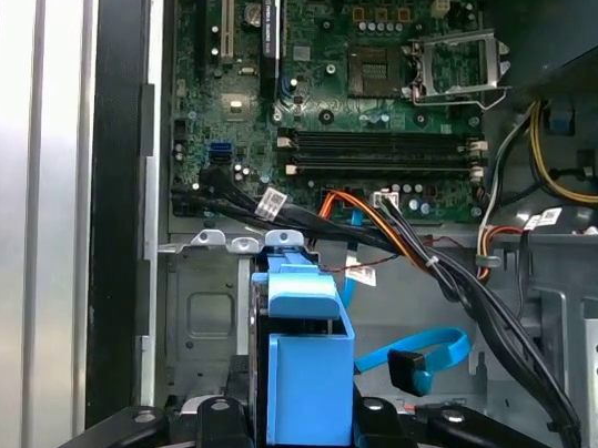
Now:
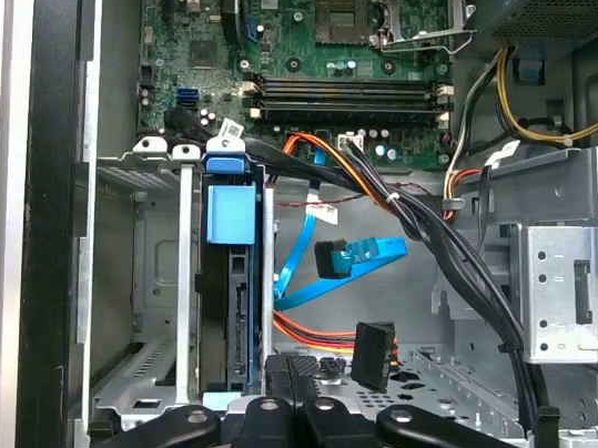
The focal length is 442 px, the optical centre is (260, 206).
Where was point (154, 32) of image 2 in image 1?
[187, 85]
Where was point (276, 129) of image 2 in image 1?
[310, 184]
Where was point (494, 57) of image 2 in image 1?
[527, 109]
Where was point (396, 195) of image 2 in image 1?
[436, 259]
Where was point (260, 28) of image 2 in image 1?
[293, 82]
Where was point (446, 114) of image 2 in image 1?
[480, 171]
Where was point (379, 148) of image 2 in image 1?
[413, 202]
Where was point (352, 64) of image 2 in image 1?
[385, 117]
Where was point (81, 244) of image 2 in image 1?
[143, 342]
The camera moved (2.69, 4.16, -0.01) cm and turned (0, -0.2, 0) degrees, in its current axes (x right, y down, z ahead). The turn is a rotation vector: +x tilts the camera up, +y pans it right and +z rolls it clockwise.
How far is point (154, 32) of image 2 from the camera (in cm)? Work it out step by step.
Same point in image 1: (187, 85)
Lens distortion: small
Corrected for the turn = (187, 85) rotated by (0, 0.2, 0) degrees = (189, 85)
Parallax in y = 85 - 32 = 53 px
Pixels from centre = 85 - 206 = -121 px
Depth = (focal length * move down - pixels from centre * move ahead) / parallax = (442 * 4.16 - (-121) * (-0.01)) / 53 = (1838.72 - 1.21) / 53 = 1837.51 / 53 = 34.7 cm
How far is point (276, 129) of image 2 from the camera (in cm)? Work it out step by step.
Same point in image 1: (310, 184)
Lens distortion: small
Corrected for the turn = (310, 184) rotated by (0, 0.2, 0) degrees = (312, 184)
Parallax in y = 184 - 129 = 55 px
Pixels from centre = 184 - 206 = -22 px
Depth = (focal length * move down - pixels from centre * move ahead) / parallax = (442 * 4.16 - (-22) * (-0.01)) / 55 = (1838.72 - 0.22) / 55 = 1838.5 / 55 = 33.4 cm
